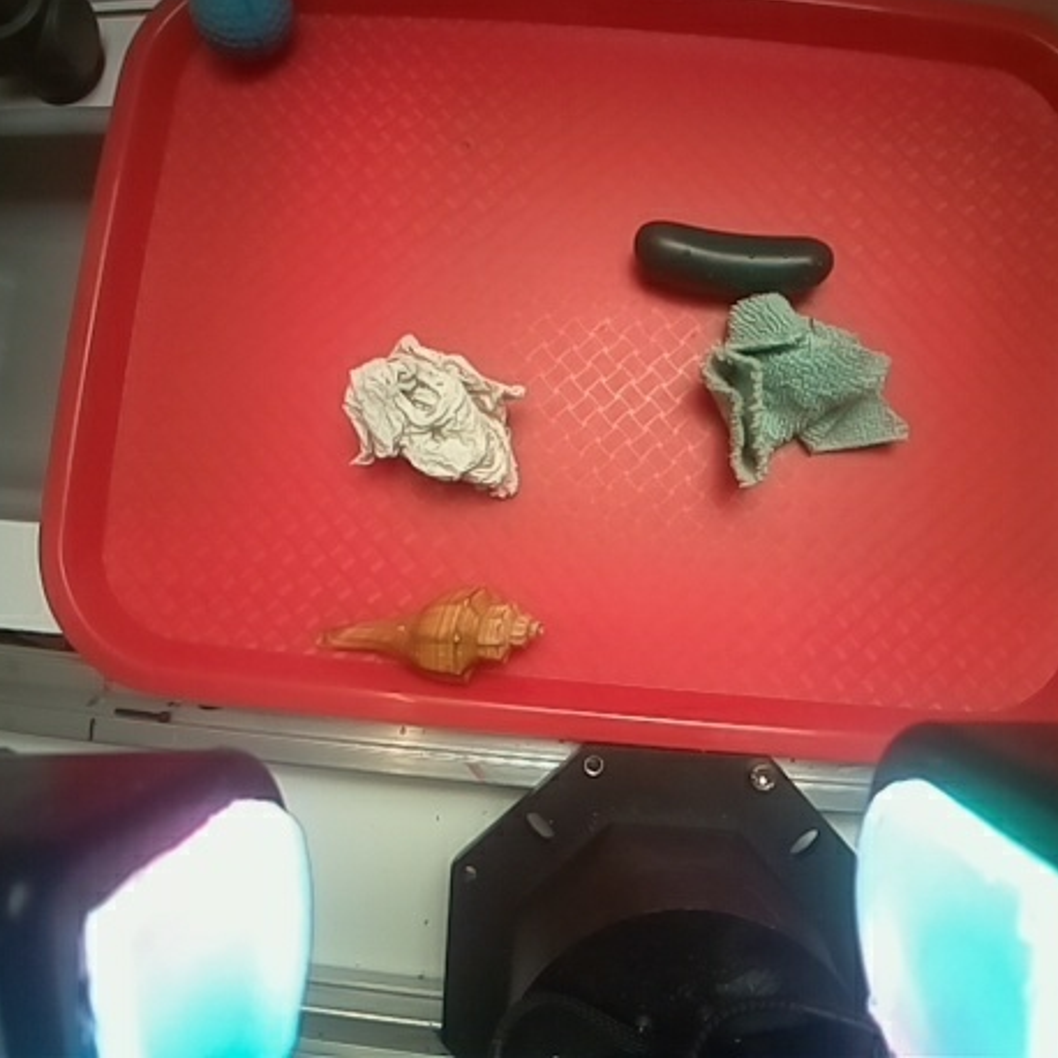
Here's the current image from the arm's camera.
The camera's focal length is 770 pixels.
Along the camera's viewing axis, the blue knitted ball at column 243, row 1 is 28.7cm out.
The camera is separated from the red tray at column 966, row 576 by 28.6cm.
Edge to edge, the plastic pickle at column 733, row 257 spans 2.4cm.
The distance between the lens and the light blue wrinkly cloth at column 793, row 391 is 27.1cm.
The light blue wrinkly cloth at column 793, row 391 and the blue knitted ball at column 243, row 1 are 26.4cm apart.
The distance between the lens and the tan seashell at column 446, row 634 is 26.9cm.
